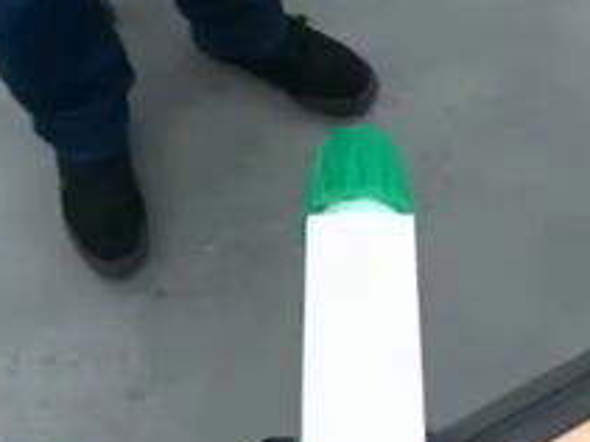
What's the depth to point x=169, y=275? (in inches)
48.9 in.

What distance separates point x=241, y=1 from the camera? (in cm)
126.9 cm.

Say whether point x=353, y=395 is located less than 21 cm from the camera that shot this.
Yep.

